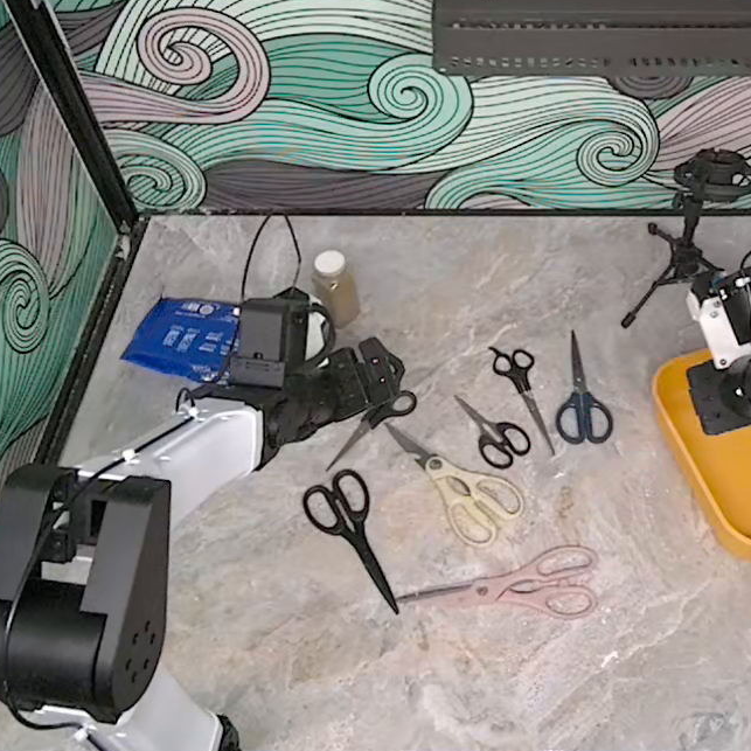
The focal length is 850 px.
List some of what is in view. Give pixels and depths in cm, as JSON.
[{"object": "pink scissors", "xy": [543, 583], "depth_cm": 88.5}, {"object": "large black scissors", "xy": [341, 508], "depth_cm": 94.0}, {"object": "cream kitchen scissors", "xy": [472, 502], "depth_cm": 93.8}, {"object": "black mini tripod", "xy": [714, 173], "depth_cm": 88.6}, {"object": "small spice bottle", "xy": [338, 289], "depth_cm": 104.8}]
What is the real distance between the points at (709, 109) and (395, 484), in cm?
64.5
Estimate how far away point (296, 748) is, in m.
0.789
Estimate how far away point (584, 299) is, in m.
1.137
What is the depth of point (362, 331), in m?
1.104
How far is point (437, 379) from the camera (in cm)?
105.9
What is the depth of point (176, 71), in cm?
110.2
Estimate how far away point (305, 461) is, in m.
0.983
